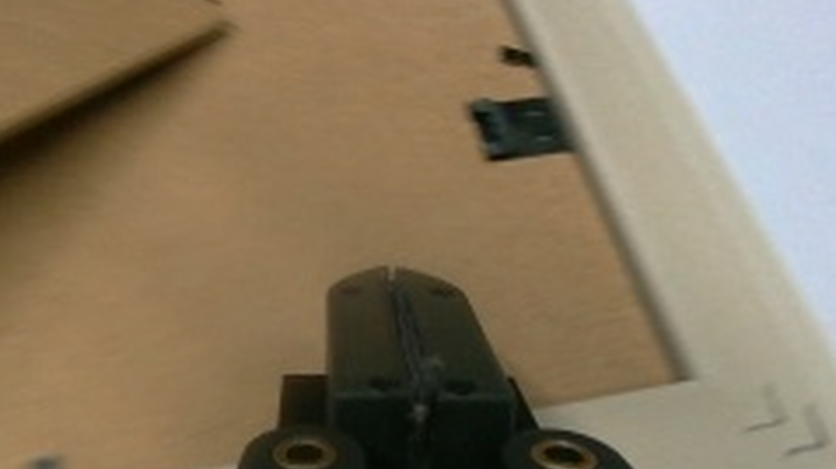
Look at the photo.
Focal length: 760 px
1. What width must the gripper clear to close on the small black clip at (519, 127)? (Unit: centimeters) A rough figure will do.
Just about 2cm.
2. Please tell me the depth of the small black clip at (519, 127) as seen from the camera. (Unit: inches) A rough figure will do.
About 6in from the camera.
